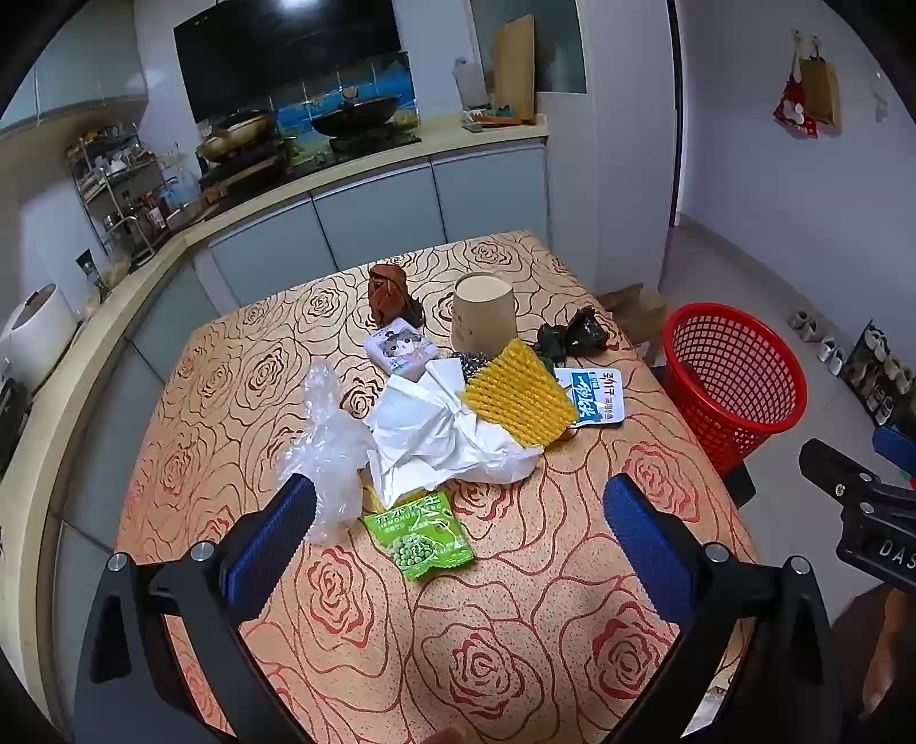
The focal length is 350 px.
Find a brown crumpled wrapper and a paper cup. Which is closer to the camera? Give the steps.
Brown crumpled wrapper: at (390, 287), depth ≈ 35.3 cm
Paper cup: at (484, 315), depth ≈ 29.4 cm
Depths: 29.4 < 35.3
Closer to the camera: paper cup
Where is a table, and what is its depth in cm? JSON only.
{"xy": [516, 630], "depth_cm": 18.7}
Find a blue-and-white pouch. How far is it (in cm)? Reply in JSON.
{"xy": [596, 395], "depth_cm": 30.2}
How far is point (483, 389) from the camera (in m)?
0.272
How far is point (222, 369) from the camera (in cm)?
42.9
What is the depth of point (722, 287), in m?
1.412
